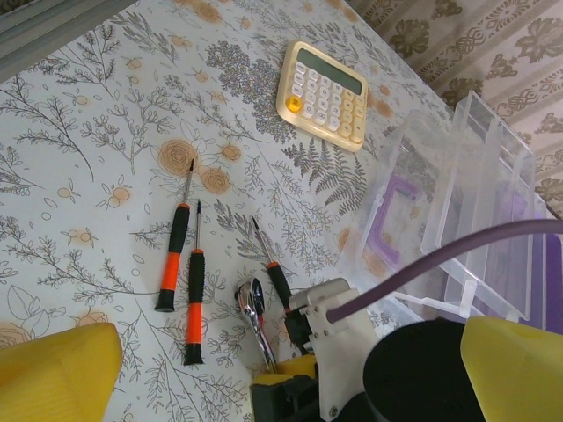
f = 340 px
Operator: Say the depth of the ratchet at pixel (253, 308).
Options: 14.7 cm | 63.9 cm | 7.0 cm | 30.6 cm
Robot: 30.6 cm
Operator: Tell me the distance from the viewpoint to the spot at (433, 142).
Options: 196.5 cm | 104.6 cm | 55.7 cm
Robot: 55.7 cm
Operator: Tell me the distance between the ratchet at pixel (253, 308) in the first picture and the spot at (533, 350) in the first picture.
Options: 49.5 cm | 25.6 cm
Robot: 25.6 cm
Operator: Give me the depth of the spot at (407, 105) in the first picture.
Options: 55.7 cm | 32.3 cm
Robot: 55.7 cm
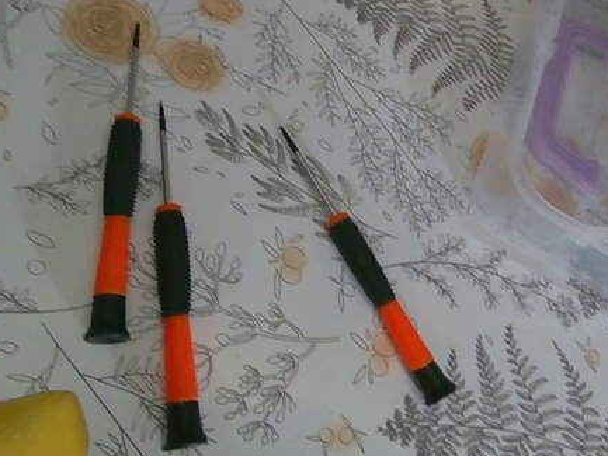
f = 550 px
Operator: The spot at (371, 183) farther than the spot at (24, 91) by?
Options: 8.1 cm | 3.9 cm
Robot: 3.9 cm
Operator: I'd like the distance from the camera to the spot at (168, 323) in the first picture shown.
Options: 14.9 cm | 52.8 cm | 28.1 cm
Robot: 28.1 cm
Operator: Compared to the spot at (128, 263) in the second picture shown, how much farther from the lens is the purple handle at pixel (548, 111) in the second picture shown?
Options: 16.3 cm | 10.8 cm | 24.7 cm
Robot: 10.8 cm
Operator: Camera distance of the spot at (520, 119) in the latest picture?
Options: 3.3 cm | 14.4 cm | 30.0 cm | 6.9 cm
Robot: 30.0 cm
